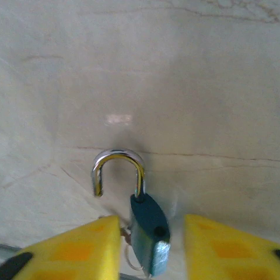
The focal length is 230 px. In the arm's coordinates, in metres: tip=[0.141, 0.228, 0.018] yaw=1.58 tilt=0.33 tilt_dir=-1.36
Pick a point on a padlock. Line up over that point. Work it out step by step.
Padlock: pixel (150, 236)
Where the gripper would land: (150, 227)
Offset right in the picture ≈ 0.003 m
Offset up in the picture ≈ 0.005 m, after correcting for the viewing angle (in raw pixels, the point is below the landing spot)
Picture right, in the arm's axes = (cos(yaw), sin(yaw)) = (cos(1.58), sin(1.58)) = (-0.009, 1.000)
Picture up, in the arm's axes = (-sin(yaw), cos(yaw)) = (-1.000, -0.009)
Move = offset right * picture right + offset up * picture up = 0.003 * (-0.009, 1.000) + 0.005 * (-1.000, -0.009) = (-0.005, 0.003) m
Target = tip + move = (0.141, 0.228) + (-0.005, 0.003) = (0.136, 0.231) m
Distance to move = sqrt((-0.005)^2 + 0.003^2) = 0.006 m
Lined up already (within 0.02 m)? 0.006 < 0.02, so yes
